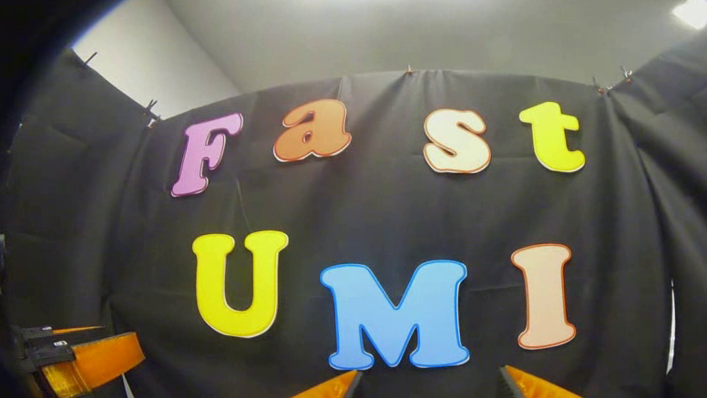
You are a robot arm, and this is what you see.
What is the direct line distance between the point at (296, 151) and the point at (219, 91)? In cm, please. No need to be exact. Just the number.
184

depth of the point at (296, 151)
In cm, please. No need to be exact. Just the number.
80

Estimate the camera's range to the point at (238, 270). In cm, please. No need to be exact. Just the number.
70

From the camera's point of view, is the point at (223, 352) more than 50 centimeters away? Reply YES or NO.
YES

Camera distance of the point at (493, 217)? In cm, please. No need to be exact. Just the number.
63

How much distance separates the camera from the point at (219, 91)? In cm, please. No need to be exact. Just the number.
207

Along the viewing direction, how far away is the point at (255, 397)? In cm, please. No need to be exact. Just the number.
59

